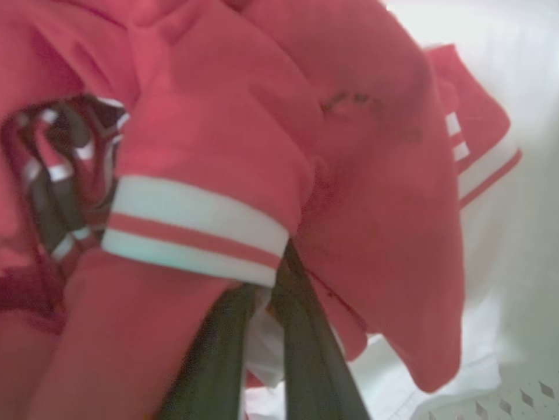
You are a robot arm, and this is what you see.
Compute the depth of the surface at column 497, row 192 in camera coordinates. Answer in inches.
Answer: 5.9 inches
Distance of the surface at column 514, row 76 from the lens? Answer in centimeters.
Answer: 13.5 centimeters
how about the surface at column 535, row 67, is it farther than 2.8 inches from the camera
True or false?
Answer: True
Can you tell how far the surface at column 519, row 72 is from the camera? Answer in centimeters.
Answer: 13.4 centimeters
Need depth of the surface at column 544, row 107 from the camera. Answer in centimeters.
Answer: 14.1 centimeters
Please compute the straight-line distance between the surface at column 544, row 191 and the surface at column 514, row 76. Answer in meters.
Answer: 0.065 meters
